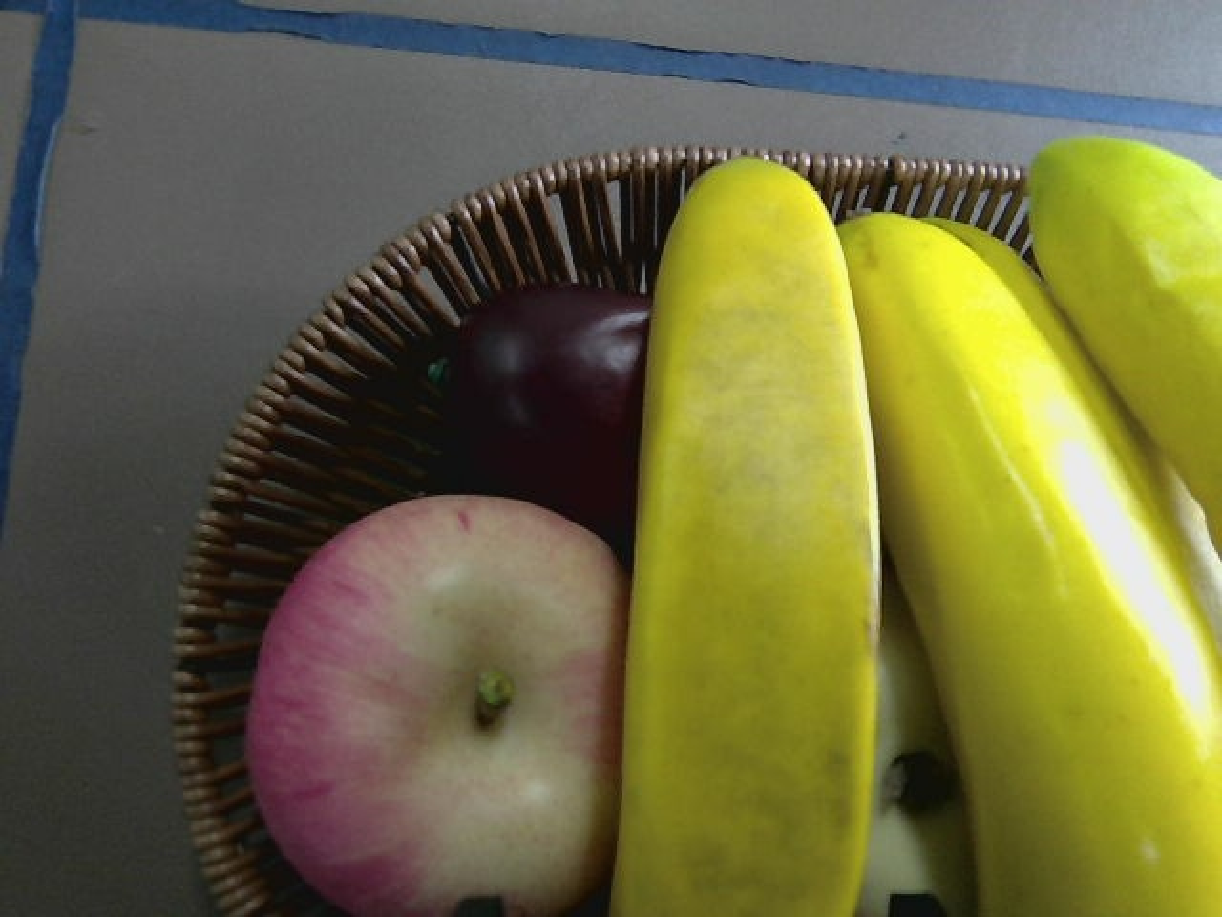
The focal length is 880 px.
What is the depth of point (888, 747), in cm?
15.8
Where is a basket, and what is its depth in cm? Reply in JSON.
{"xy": [337, 434], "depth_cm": 20.2}
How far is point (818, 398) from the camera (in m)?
0.140
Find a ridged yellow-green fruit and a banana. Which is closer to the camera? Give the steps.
Ridged yellow-green fruit: at (753, 631), depth ≈ 13.2 cm
Banana: at (1127, 214), depth ≈ 17.2 cm
Comparison: 13.2 < 17.2
Closer: ridged yellow-green fruit
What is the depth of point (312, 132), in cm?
24.5
